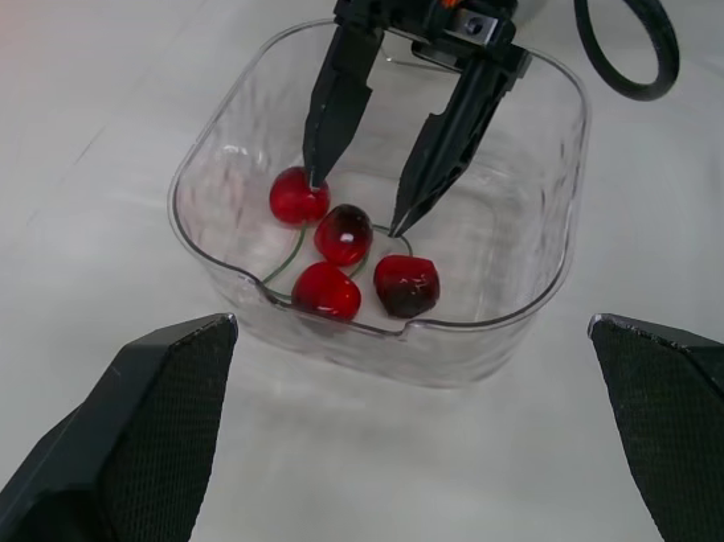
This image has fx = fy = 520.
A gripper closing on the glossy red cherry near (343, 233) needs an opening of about 2.8 centimeters.
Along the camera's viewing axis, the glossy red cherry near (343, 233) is 24.6 centimeters out.
